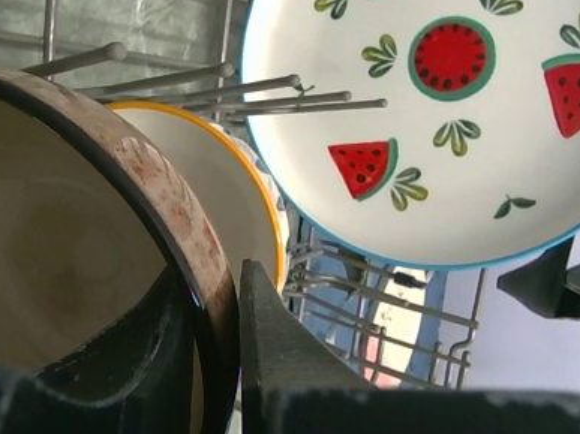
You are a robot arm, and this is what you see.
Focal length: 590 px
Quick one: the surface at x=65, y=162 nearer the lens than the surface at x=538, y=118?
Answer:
yes
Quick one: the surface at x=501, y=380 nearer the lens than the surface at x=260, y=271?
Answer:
no
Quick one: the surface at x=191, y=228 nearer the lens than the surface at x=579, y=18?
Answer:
yes
